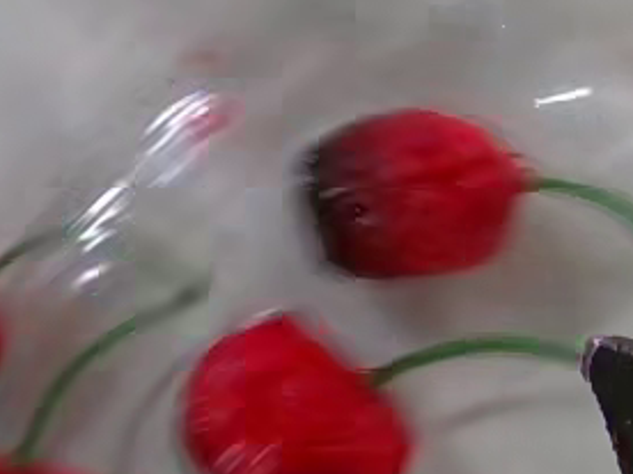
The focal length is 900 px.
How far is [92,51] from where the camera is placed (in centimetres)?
16.5

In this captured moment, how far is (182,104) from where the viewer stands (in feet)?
0.52

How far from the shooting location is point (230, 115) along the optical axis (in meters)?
0.15

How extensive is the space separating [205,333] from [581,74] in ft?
0.23

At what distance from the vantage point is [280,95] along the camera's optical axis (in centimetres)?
15.4

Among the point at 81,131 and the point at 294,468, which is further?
the point at 81,131

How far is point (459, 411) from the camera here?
13.4 cm

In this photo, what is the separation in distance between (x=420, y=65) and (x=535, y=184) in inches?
1.06

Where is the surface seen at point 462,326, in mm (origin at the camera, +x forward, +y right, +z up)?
(137, 21, -14)

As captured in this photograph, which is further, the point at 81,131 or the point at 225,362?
the point at 81,131

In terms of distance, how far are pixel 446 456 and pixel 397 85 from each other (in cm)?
5.9

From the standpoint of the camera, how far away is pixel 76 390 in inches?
5.92

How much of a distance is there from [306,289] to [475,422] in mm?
33

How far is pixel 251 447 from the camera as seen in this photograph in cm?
12.1

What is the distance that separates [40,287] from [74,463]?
32 mm

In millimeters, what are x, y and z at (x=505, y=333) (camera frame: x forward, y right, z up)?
(135, 27, -14)

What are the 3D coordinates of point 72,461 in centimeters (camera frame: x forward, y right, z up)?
(14.7, -4.2, -3.8)

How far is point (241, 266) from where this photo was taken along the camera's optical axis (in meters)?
0.15

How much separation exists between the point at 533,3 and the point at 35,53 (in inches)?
3.51

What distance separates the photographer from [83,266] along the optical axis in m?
0.15
